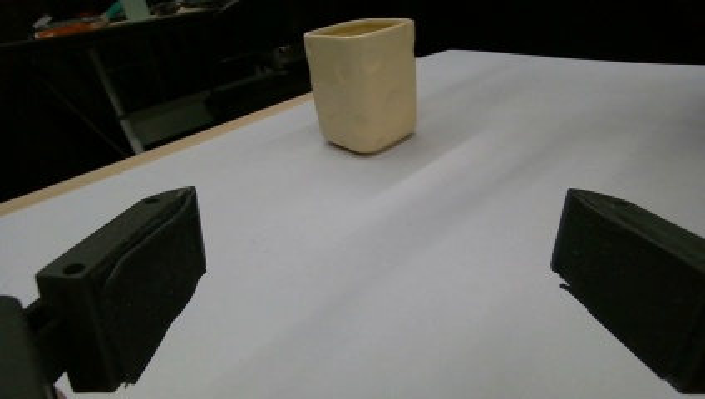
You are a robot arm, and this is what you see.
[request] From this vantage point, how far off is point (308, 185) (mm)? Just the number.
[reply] 321
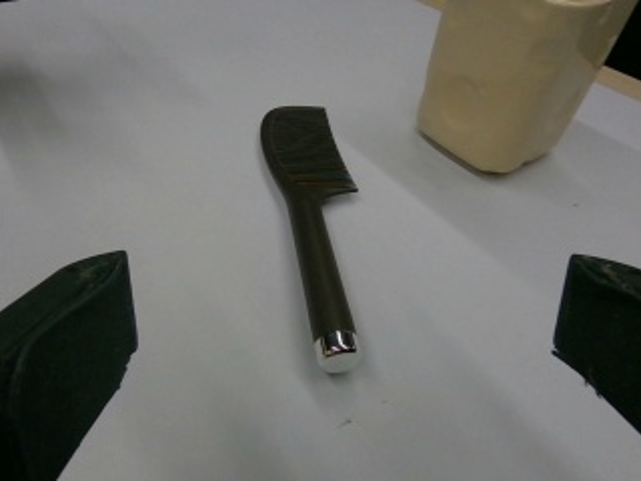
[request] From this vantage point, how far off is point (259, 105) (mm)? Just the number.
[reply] 336
